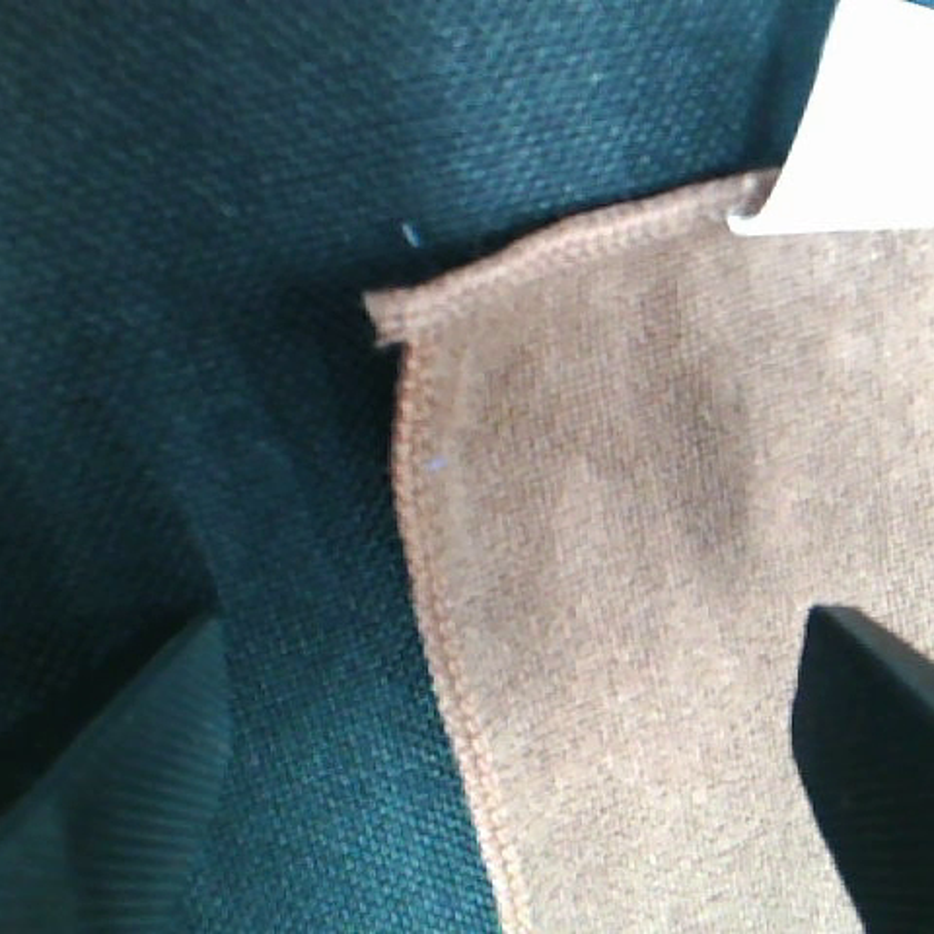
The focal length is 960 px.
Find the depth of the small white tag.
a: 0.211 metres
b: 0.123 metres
b: 0.123 metres
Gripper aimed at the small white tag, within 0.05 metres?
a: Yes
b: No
b: No
